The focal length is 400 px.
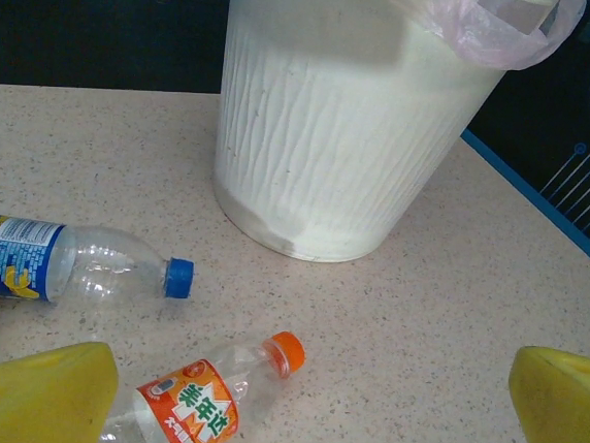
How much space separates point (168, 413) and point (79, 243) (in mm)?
139

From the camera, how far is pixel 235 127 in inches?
14.25

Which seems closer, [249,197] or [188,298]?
[188,298]

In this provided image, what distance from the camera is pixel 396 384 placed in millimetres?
338

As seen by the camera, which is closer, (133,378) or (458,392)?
(133,378)

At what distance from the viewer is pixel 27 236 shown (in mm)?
277

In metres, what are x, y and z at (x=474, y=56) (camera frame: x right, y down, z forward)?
(0.107, -0.098, 0.233)

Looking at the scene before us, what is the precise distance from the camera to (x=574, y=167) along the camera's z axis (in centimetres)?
63.0

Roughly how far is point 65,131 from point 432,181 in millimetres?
487

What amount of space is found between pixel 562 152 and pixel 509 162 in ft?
0.319

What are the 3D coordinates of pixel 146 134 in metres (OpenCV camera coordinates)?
(-0.179, -0.105, 0.489)

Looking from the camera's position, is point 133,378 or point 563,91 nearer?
point 133,378

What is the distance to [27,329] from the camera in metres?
0.292

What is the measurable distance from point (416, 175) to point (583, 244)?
447 millimetres

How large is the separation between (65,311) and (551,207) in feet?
2.342

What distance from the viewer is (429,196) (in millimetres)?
564

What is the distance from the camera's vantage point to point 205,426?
0.746ft

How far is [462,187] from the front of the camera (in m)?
0.609

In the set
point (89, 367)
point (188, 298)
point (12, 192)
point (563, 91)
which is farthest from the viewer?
point (563, 91)

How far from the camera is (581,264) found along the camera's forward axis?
0.546 m

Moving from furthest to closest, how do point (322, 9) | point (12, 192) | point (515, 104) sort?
point (515, 104) → point (12, 192) → point (322, 9)

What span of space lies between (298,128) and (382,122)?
2.49 inches

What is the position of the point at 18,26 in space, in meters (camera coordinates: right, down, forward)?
(-0.309, -0.218, 0.452)
